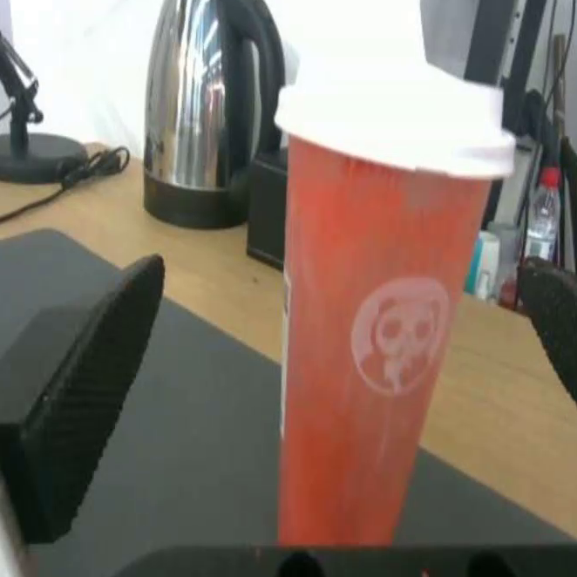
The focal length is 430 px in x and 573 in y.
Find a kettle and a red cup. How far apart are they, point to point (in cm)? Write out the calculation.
Kettle: at (200, 147), depth ≈ 52.7 cm
Red cup: at (380, 236), depth ≈ 13.4 cm
Difference across the image ≈ 18.6 cm
Depth difference = 52.7 - 13.4 = 39.3 cm
Total distance = sqrt(difference across the image^2 + depth difference^2) = sqrt(18.6^2 + 39.3^2) = 43.5 cm
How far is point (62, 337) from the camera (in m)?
0.085
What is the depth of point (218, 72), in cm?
51.1
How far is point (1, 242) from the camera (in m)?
0.444
